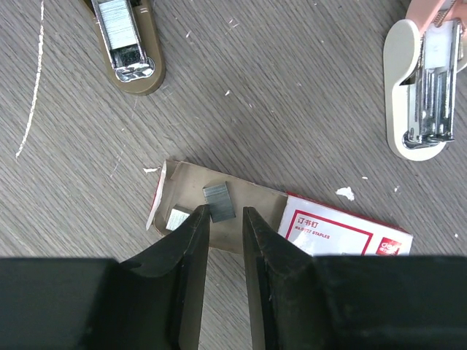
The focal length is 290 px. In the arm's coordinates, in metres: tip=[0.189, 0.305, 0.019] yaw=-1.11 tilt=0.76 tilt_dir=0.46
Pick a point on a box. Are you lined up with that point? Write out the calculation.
Box: at (319, 229)
Where the gripper would land if it went straight down: (225, 210)
Gap right in the picture ≈ 0.048 m
Gap up in the picture ≈ -0.008 m
Picture right, in the arm's axes = (cos(yaw), sin(yaw)) = (cos(-1.11), sin(-1.11)) = (0.445, -0.896)
Picture up, in the arm's axes = (-sin(yaw), cos(yaw)) = (0.896, 0.445)
Move = gap right * picture right + gap up * picture up = 0.048 * (0.445, -0.896) + (-0.008) * (0.896, 0.445) = (0.014, -0.047) m
Target = tip + move = (0.189, 0.305) + (0.014, -0.047) = (0.203, 0.258) m
Distance to move = sqrt(0.014^2 + (-0.047)^2) = 0.049 m
Lined up (within 0.02 m)? 0.049 >= 0.02, so no
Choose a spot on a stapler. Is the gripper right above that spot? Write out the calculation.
Stapler: at (125, 29)
Where the gripper would land if it went straight down: (225, 210)
Gap right in the picture ≈ -0.043 m
Gap up in the picture ≈ 0.086 m
Picture right, in the arm's axes = (cos(yaw), sin(yaw)) = (cos(-1.11), sin(-1.11)) = (0.445, -0.896)
Picture up, in the arm's axes = (-sin(yaw), cos(yaw)) = (0.896, 0.445)
Move = gap right * picture right + gap up * picture up = -0.043 * (0.445, -0.896) + 0.086 * (0.896, 0.445) = (0.058, 0.077) m
Target = tip + move = (0.189, 0.305) + (0.058, 0.077) = (0.247, 0.382) m
Distance to move = sqrt(0.058^2 + 0.077^2) = 0.096 m
Lined up (within 0.02 m)? 0.096 >= 0.02, so no
